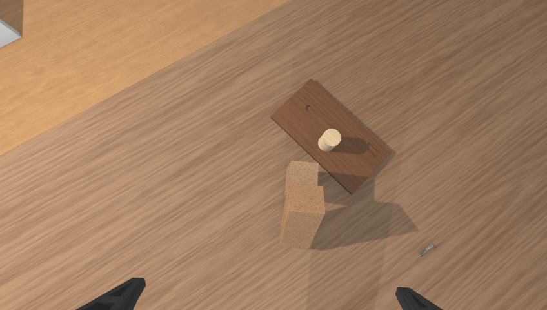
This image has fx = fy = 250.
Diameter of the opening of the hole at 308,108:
1.3 centimeters
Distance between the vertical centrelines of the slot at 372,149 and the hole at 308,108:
14.3 centimeters
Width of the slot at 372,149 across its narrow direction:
1.2 centimeters
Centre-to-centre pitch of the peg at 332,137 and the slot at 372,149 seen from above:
8.7 centimeters
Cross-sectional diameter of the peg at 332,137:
3.1 centimeters
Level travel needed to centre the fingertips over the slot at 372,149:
24.1 centimeters
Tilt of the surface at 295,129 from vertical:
90 deg
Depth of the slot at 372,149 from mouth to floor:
0.3 centimeters
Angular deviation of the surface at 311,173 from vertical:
90 deg
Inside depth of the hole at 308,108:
0.4 centimeters
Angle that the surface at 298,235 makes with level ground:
60 deg
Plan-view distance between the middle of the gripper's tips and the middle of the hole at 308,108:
23.3 centimeters
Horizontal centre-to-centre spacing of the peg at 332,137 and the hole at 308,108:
7.6 centimeters
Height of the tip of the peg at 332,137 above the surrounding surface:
4.2 centimeters
